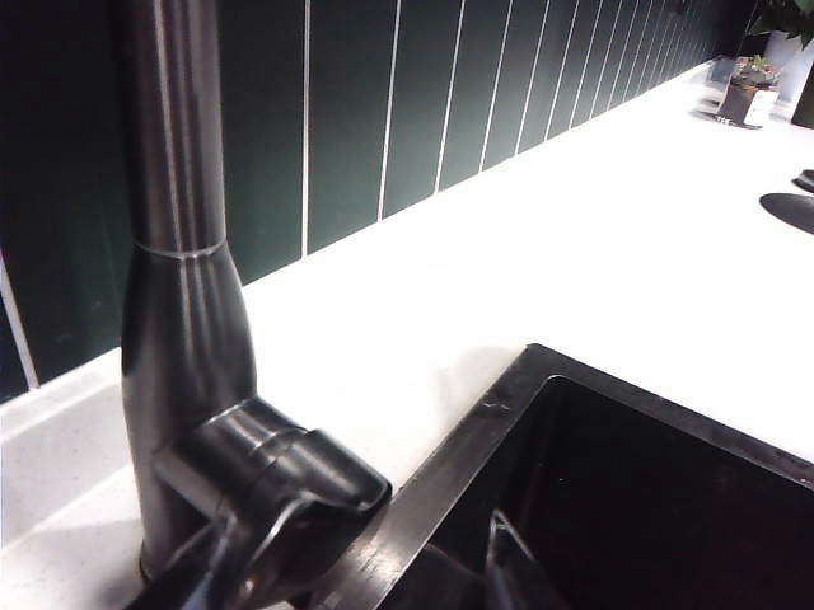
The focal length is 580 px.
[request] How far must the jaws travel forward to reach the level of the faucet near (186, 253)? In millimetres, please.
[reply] 82 mm
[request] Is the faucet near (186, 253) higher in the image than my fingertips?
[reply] yes
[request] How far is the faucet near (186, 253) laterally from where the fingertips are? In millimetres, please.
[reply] 55 mm left
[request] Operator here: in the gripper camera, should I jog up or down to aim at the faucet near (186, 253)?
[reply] up
